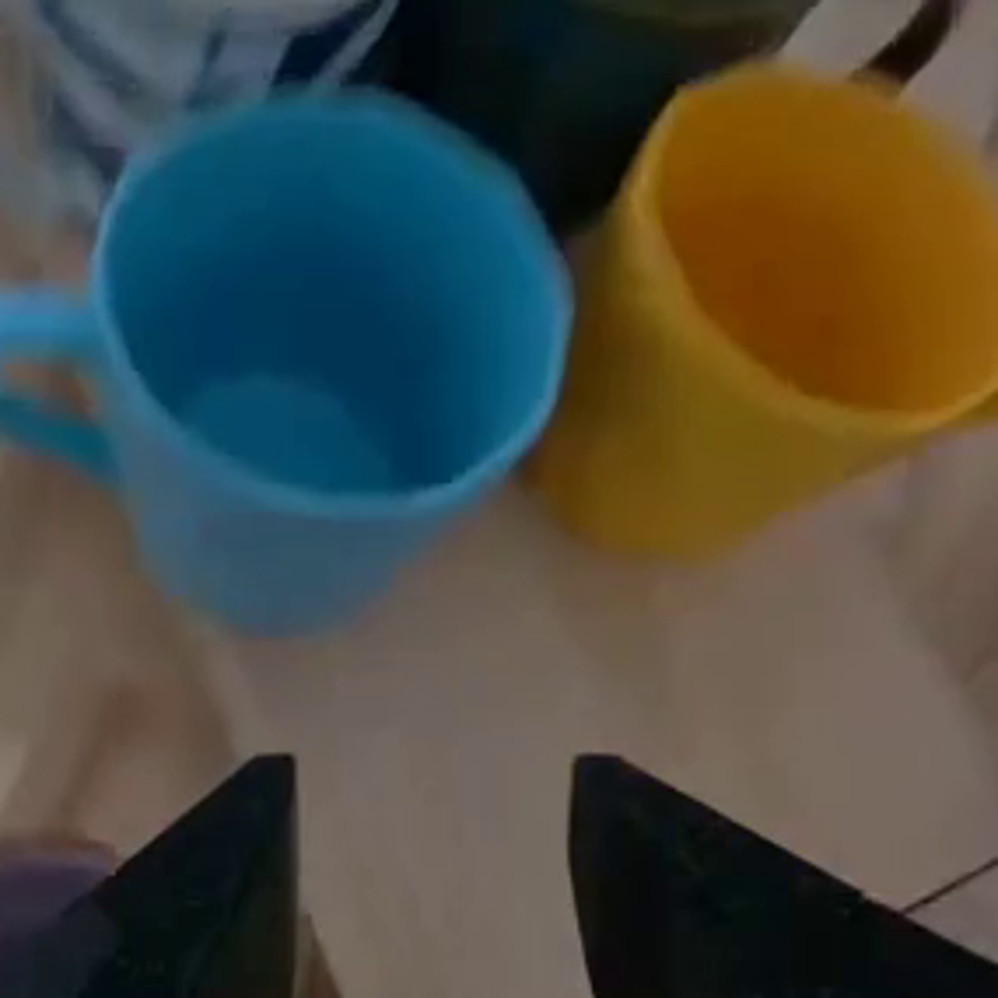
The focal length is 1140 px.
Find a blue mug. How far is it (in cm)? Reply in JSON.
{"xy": [323, 344], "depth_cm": 27.5}
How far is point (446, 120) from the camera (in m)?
0.264
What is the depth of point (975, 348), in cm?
23.7
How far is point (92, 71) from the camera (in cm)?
21.7
